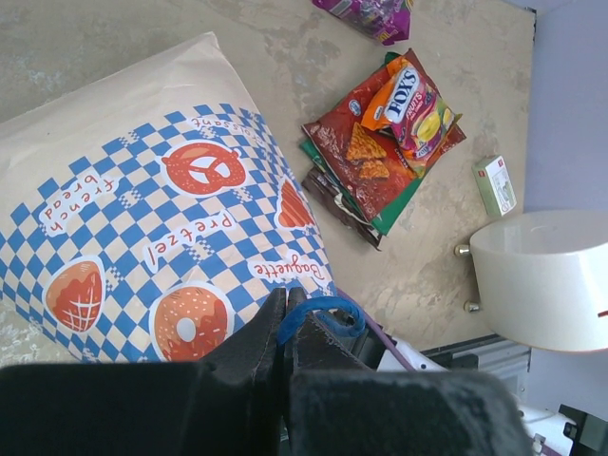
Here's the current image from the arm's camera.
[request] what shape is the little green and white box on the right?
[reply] it's a small rectangular box.
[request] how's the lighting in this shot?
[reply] fairly even, a bit dull
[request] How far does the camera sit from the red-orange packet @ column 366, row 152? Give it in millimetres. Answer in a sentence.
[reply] Looking through the camera, the red-orange packet @ column 366, row 152 is about 548 mm away.
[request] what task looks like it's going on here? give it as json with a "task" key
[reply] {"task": "handling a checkered paper bag near some snack packets"}
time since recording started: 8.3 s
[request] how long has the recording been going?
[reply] it's been going for 8.3 s.
